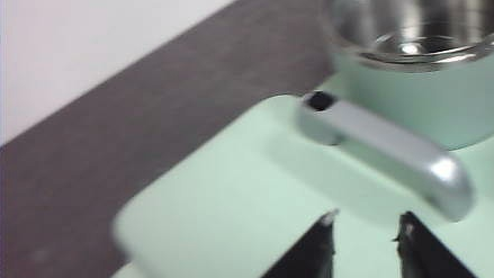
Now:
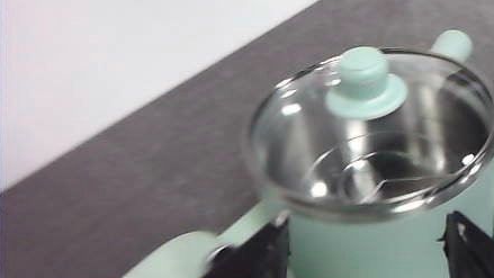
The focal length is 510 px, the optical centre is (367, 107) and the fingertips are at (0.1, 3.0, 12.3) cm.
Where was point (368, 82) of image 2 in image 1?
out of view
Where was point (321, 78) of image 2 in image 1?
out of view
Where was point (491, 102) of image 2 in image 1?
out of view
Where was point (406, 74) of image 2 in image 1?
out of view
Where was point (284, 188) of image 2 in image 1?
[358, 46]
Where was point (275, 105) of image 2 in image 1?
out of view
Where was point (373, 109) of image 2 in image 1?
out of view
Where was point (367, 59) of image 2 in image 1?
out of view
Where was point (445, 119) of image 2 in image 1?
[483, 8]
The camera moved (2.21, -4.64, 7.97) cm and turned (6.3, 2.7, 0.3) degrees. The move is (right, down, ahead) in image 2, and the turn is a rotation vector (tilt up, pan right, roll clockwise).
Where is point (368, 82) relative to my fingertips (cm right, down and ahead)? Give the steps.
Same point in image 1: out of view, so can't triangulate
Estimated depth ≈ 29.6 cm
Right of the camera = (x - centre x) × depth / focal length = (368 - 367) × 29.6 / 510 = 0.1 cm
Down from the camera = (y - centre y) × depth / focal length = (82 - 107) × 29.6 / 510 = -1.5 cm
Offset = (right, down, depth) - fingertips = (0.1, -1.5, 29.6) - (0.1, 3.0, 12.3) = (0.0, -4.5, 17.3) cm
Would the fingertips close on that exact spot? no
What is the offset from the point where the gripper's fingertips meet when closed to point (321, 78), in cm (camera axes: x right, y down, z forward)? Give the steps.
Same point in image 1: out of view, so can't triangulate
Estimated depth ≈ 35.2 cm
Right of the camera = (x - centre x) × depth / focal length = (321 - 367) × 35.2 / 510 = -3.2 cm
Down from the camera = (y - centre y) × depth / focal length = (78 - 107) × 35.2 / 510 = -2.0 cm
Offset = (right, down, depth) - fingertips = (-3.2, -2.0, 35.2) - (0.1, 3.0, 12.3) = (-3.3, -5.0, 22.9) cm
Would the fingertips close on that exact spot? no
